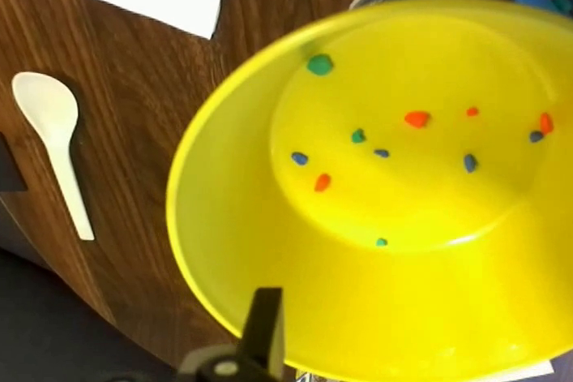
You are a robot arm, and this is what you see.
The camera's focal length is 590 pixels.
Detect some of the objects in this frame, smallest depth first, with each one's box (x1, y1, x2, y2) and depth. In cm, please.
small colored pebble: [307, 54, 333, 76], 22.7 cm
white plastic spoon: [12, 72, 94, 241], 37.1 cm

